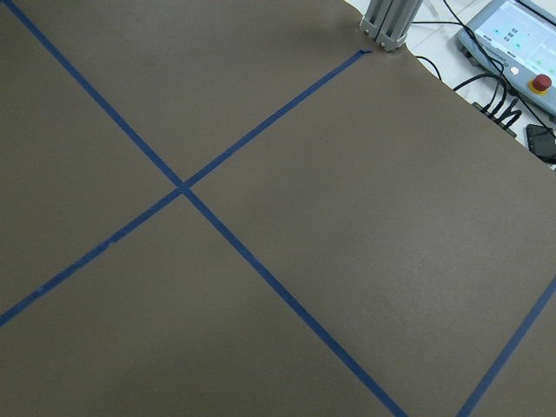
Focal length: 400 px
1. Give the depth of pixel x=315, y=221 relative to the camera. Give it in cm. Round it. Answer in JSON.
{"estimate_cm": 49}
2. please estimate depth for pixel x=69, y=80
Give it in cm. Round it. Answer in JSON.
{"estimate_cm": 53}
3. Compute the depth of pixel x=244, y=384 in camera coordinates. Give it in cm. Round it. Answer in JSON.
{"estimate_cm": 41}
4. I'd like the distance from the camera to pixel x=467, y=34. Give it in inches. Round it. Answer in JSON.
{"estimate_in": 30}
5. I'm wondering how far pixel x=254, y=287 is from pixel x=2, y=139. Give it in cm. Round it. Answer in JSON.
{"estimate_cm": 35}
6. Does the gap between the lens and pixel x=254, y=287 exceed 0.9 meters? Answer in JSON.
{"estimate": false}
